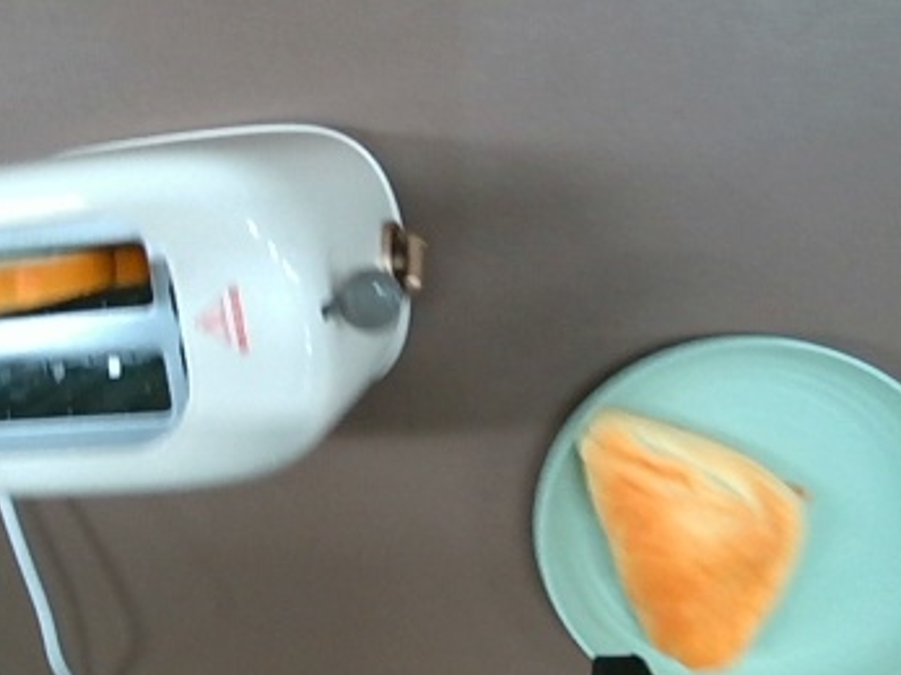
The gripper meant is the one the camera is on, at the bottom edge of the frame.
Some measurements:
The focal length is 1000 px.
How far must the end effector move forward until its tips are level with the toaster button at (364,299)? 216 millimeters.
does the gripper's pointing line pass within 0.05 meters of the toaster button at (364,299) Yes.
